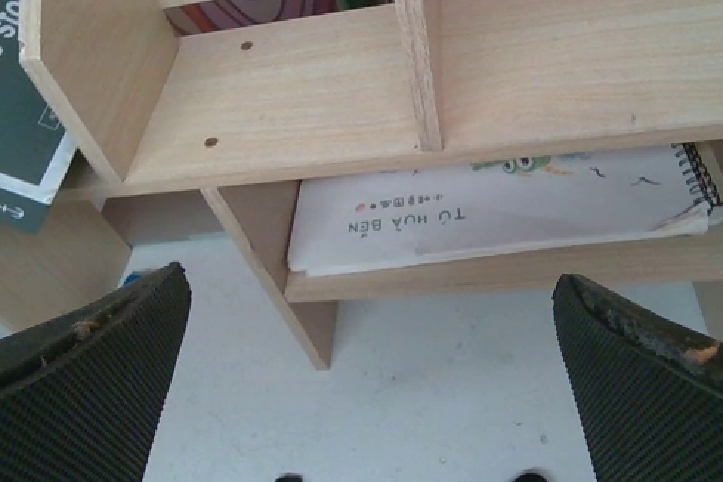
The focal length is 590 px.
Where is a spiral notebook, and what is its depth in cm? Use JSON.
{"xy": [389, 219], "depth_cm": 42.3}
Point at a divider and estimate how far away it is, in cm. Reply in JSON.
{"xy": [98, 34], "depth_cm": 32.3}
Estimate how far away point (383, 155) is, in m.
0.307
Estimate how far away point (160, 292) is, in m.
0.131
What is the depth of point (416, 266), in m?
0.406
